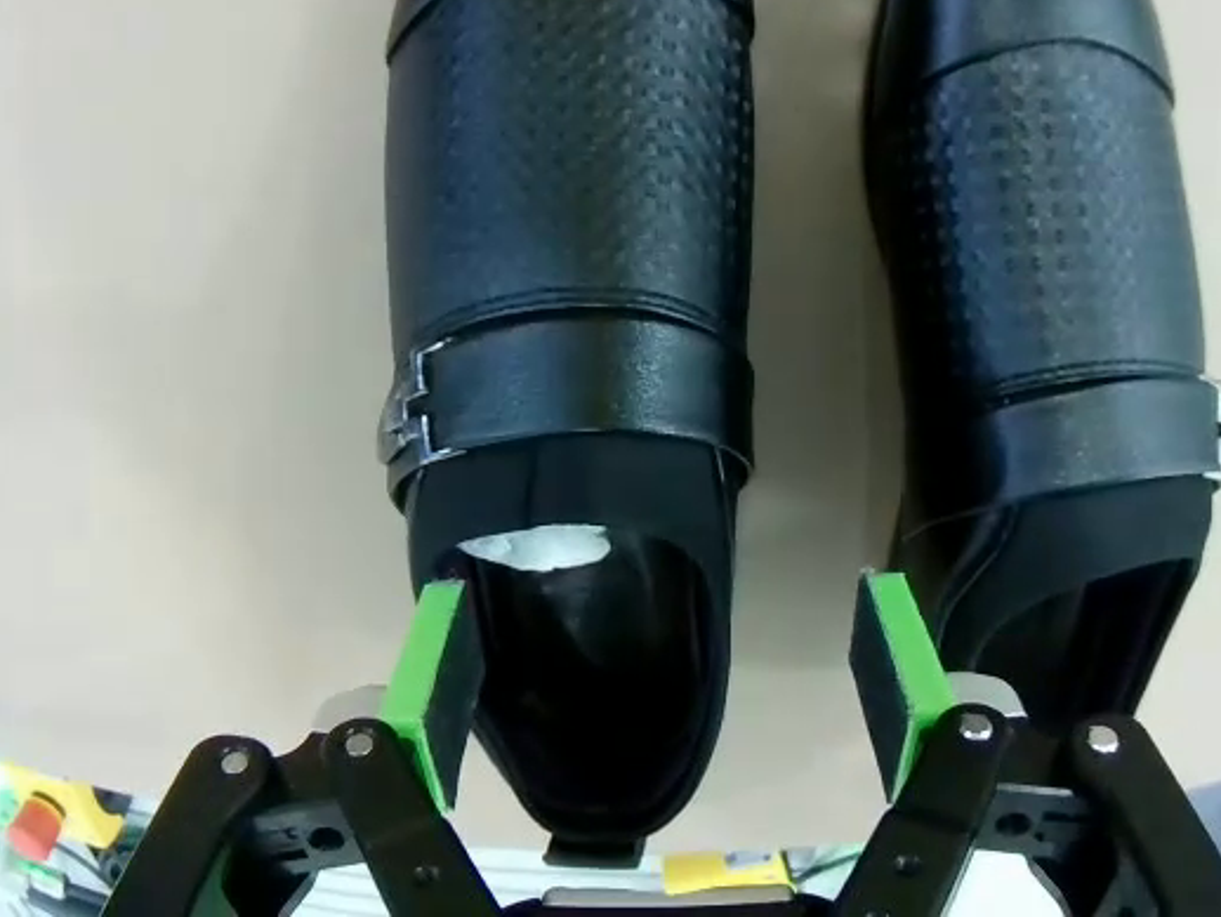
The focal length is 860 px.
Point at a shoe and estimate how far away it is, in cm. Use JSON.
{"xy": [564, 434], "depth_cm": 15.0}
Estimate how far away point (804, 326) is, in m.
0.24
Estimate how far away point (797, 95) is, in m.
0.21
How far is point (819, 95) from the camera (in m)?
0.21
